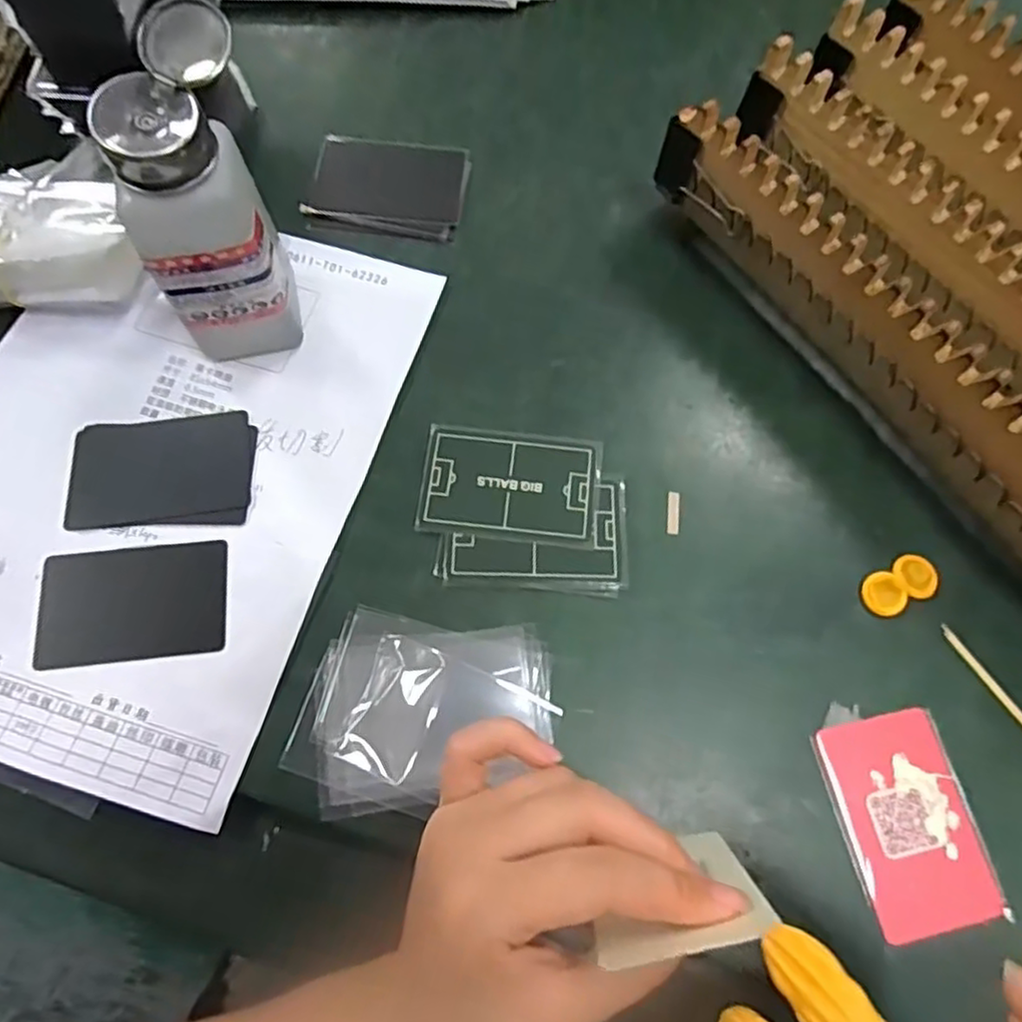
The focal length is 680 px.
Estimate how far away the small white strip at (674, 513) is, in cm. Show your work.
Endpoints: (674, 491), (672, 536)
Real span ≈ 2.3 cm
Span in pixels = sqrt((674 - 672)^2 + (536 - 491)^2) = 45 px
Depth = focal length * real span / span in pixels = 680 * 2.3 / 45 = 34.8 cm
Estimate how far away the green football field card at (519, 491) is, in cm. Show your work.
Endpoints: (423, 475), (594, 495)
Real span ≈ 8.6 cm
Span in pixels = sqrt((594 - 423)^2 + (495 - 475)^2) = 172 px
Depth = focal length * real span / span in pixels = 680 * 8.6 / 172 = 34.0 cm
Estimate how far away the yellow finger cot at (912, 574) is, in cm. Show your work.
Endpoints: (902, 554), (932, 598)
Real span ≈ 2.5 cm
Span in pixels = sqrt((932 - 902)^2 + (598 - 554)^2) = 53 px
Depth = focal length * real span / span in pixels = 680 * 2.5 / 53 = 32.1 cm
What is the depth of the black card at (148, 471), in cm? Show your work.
Endpoints: (70, 474), (254, 467)
Real span ≈ 9.3 cm
Span in pixels = sqrt((254 - 70)^2 + (474 - 467)^2) = 184 px
Depth = focal length * real span / span in pixels = 680 * 9.3 / 184 = 34.4 cm
